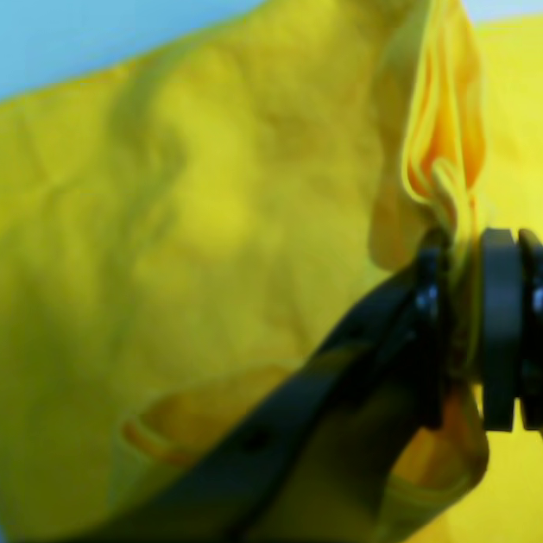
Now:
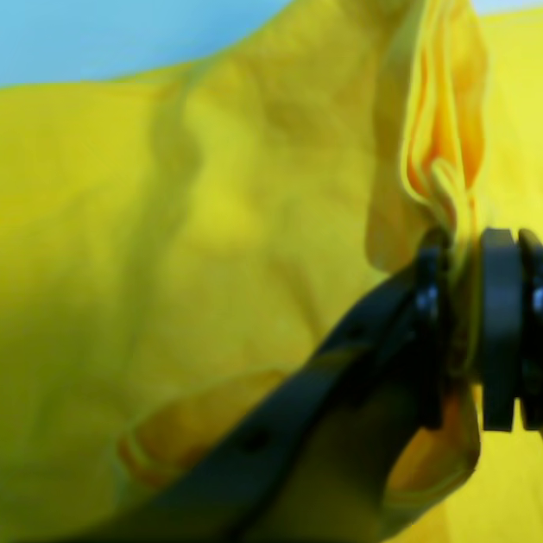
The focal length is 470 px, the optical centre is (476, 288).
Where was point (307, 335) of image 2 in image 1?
hidden
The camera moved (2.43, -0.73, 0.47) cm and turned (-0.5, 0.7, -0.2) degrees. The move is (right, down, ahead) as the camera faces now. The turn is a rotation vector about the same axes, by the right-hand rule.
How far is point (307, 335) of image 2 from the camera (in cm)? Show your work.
Match in image 1: hidden, so can't triangulate
Depth: about 15.8 cm
